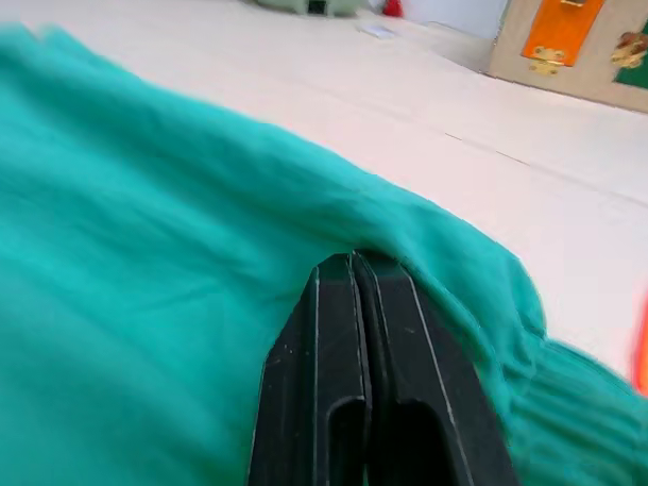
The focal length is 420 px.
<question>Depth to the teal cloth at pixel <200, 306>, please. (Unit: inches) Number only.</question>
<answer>4.0</answer>
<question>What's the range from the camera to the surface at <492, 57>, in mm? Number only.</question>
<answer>432</answer>
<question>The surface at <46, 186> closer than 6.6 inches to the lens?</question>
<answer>yep</answer>
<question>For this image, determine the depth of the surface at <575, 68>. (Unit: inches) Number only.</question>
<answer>16.0</answer>
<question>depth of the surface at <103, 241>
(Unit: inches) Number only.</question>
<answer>4.3</answer>
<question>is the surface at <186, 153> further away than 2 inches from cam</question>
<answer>yep</answer>
